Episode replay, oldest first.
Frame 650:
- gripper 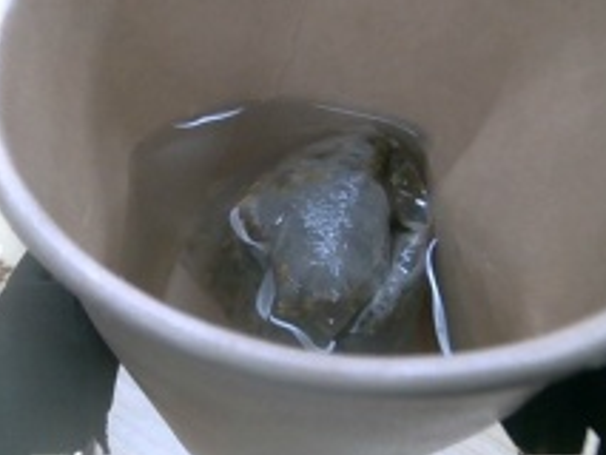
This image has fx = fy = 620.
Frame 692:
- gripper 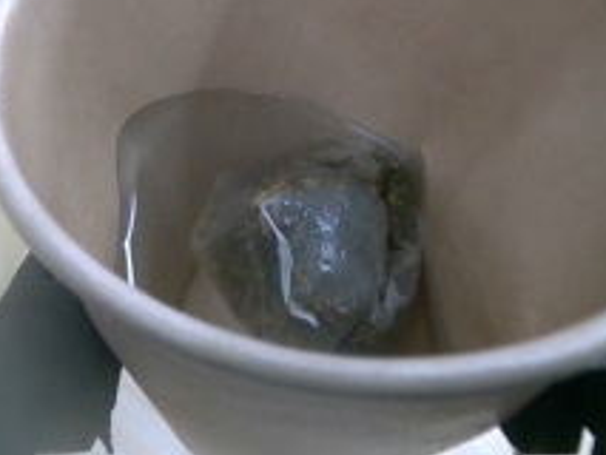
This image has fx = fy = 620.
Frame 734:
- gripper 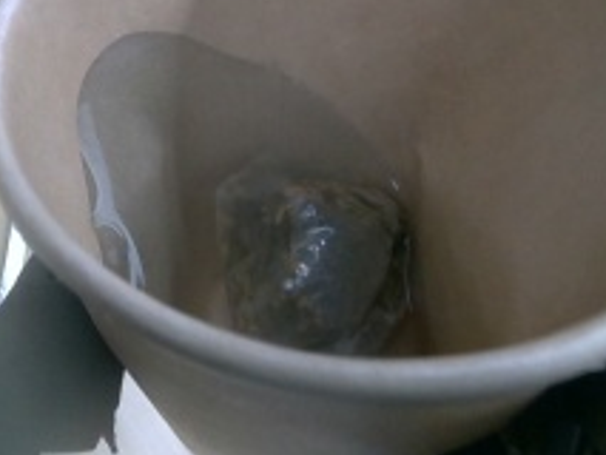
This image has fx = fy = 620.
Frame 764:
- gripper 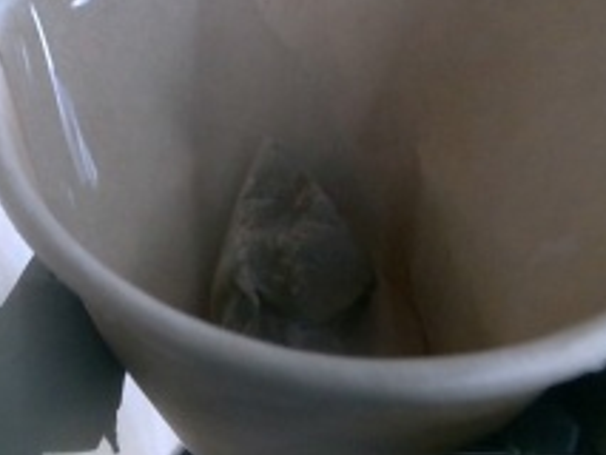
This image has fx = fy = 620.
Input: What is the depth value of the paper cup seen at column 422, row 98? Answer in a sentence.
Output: That's 10.8 centimeters.
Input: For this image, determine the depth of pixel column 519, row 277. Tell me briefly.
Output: 9.4 centimeters or so.
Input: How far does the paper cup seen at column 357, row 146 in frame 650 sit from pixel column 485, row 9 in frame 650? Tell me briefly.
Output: 4.1 centimeters
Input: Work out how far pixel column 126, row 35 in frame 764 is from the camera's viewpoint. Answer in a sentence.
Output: The camera is 8.5 centimeters from pixel column 126, row 35 in frame 764.
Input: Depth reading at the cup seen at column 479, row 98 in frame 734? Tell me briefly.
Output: About 9.7 centimeters from the camera.
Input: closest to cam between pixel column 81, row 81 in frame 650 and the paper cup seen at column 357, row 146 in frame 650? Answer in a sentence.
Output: Pretty sure it's pixel column 81, row 81 in frame 650.
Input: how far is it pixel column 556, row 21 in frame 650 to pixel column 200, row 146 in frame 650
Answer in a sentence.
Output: They're about 6.8 centimeters apart.
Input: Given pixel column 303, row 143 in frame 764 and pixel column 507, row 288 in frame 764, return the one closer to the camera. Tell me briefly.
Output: Should be pixel column 507, row 288 in frame 764.
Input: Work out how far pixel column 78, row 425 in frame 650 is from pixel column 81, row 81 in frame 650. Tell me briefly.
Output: Best guess: 4.4 centimeters.
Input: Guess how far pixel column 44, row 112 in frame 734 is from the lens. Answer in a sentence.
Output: Pixel column 44, row 112 in frame 734 sits about 6.9 centimeters away.
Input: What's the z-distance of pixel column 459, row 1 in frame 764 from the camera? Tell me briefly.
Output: 9.3 centimeters or so.
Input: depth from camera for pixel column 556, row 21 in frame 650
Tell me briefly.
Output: Roughly 8.4 centimeters.
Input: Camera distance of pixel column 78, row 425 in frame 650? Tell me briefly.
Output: Depth: 7.1 centimeters.
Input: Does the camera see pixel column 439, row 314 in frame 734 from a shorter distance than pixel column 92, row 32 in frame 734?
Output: no
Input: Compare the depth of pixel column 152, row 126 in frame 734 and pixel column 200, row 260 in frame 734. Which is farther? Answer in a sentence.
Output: The more distant is pixel column 200, row 260 in frame 734.
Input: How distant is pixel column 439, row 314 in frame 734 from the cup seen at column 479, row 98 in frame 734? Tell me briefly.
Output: Looks like 4.6 centimeters.
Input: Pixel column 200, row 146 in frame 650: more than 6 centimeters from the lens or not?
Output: yes
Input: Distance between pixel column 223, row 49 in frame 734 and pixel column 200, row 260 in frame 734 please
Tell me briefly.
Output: 5.4 centimeters or so.
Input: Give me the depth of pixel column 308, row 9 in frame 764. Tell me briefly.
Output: 10.4 centimeters, roughly.
